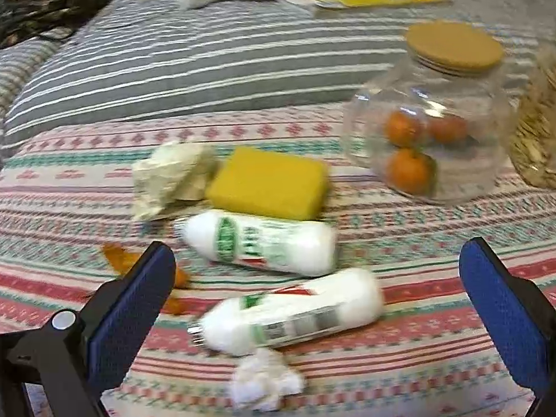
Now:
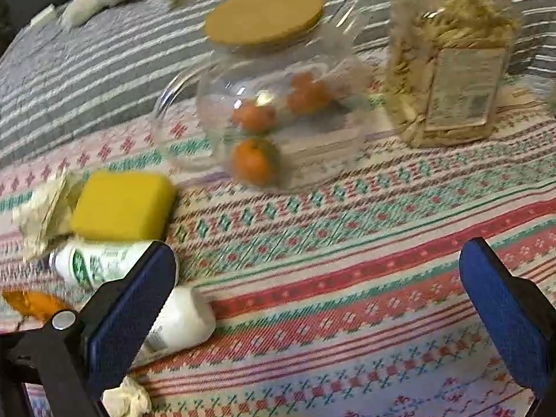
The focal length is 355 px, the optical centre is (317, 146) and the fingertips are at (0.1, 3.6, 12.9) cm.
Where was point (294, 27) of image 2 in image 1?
[483, 62]
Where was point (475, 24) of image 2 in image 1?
out of view
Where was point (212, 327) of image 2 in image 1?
[382, 308]
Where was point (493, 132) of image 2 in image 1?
out of view
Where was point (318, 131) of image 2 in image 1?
[454, 156]
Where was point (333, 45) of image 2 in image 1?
[500, 85]
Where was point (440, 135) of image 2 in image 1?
[554, 178]
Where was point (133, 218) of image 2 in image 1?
[299, 198]
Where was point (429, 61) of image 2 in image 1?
out of view
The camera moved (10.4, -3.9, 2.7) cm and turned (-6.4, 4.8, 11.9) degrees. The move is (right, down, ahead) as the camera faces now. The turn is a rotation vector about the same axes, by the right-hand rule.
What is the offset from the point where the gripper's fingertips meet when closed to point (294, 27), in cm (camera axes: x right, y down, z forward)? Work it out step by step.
Same point in image 1: (483, 62)
Lens distortion: too large to triangulate
Depth by eye ~ 20.8 cm
Right of the camera ~ -1.4 cm
Down from the camera ~ -7.3 cm
Offset = (right, down, depth) - fingertips = (-1.4, -7.3, 20.8) - (0.1, 3.6, 12.9) = (-1.5, -10.9, 7.9) cm
Between the fingers? no
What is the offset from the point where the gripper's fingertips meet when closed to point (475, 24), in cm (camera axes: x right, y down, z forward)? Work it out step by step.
Same point in image 1: out of view, so can't triangulate
Depth by eye ~ 22.2 cm
Right of the camera ~ 11.2 cm
Down from the camera ~ -8.7 cm
Offset = (right, down, depth) - fingertips = (11.2, -8.7, 22.2) - (0.1, 3.6, 12.9) = (11.1, -12.3, 9.3) cm
Between the fingers? no
